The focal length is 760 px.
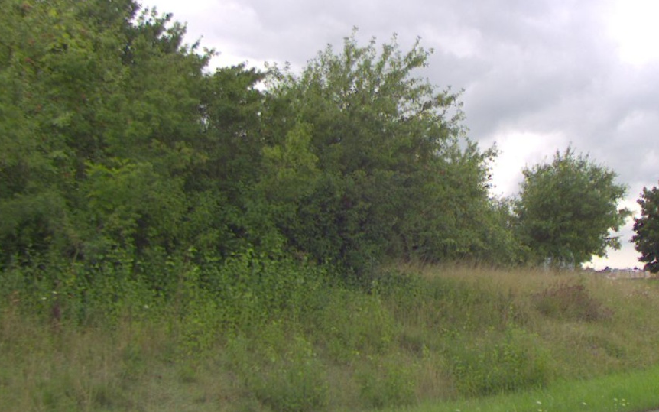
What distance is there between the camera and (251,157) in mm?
16330

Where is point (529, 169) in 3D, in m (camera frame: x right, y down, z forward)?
(10.02, -1.73, 37.87)

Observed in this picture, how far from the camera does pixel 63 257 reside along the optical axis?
12205mm

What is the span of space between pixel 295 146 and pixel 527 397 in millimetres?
6152

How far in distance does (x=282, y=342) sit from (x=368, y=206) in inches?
204

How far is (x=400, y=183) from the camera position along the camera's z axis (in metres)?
17.6

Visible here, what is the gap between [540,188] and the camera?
1406 inches

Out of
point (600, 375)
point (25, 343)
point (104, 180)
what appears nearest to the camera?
point (25, 343)

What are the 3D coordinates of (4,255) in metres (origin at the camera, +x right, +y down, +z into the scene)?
(-4.97, 0.75, 11.84)

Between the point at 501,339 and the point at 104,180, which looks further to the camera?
the point at 501,339

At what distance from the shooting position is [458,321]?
15.6 m

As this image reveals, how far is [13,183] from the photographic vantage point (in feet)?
40.8

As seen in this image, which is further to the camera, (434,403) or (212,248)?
(212,248)

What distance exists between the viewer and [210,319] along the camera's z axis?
38.9 feet

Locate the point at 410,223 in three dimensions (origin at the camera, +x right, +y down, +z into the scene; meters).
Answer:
(1.86, 0.39, 17.16)

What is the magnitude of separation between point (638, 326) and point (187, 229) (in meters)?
12.1

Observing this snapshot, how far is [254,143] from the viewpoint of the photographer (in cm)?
1546

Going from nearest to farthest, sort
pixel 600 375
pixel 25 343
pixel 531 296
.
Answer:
1. pixel 25 343
2. pixel 600 375
3. pixel 531 296

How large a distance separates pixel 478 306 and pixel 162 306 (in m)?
7.63

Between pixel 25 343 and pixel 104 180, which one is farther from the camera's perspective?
pixel 104 180

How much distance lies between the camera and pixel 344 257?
54.4 feet

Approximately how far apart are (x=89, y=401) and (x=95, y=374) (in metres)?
0.52

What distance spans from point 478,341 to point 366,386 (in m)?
4.33
